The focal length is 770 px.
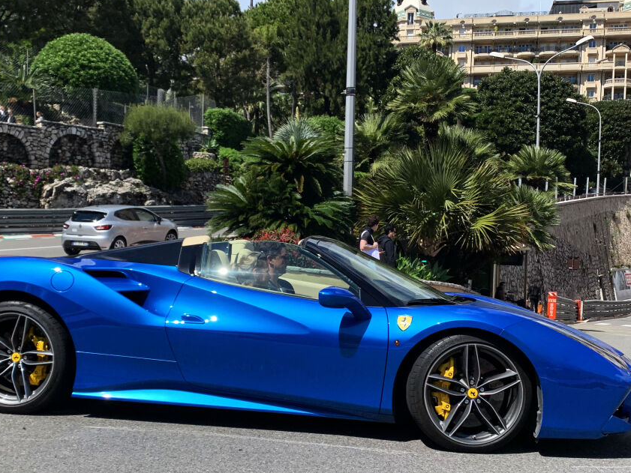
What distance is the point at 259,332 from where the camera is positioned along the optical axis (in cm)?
462

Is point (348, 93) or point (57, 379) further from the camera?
point (348, 93)

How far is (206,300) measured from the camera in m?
4.81

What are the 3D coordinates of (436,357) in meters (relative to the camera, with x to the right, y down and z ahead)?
(0.70, 0.70, 4.44)

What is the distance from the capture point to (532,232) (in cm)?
1841

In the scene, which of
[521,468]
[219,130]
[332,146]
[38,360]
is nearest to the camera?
[521,468]

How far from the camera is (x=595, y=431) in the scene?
14.3 feet

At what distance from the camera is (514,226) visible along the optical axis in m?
13.4

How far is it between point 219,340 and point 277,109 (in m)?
59.0

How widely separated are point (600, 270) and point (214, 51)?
3087cm

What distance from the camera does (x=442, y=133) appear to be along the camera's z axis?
19.0 metres

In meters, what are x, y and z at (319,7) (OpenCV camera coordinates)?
(0.27, -16.61, 56.83)

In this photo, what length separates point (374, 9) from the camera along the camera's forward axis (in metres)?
58.6

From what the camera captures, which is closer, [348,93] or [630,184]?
[348,93]

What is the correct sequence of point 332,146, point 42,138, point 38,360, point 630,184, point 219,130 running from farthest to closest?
point 630,184 → point 219,130 → point 42,138 → point 332,146 → point 38,360

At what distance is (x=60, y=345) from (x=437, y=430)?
2.42 m

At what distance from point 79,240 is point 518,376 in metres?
18.9

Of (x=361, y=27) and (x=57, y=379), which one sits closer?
(x=57, y=379)

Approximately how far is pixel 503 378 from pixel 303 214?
7841mm

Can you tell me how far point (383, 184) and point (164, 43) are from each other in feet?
154

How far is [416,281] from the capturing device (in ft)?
17.2

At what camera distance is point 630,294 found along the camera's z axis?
2256 inches

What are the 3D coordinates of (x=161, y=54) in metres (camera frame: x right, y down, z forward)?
(-11.43, -13.52, 57.89)
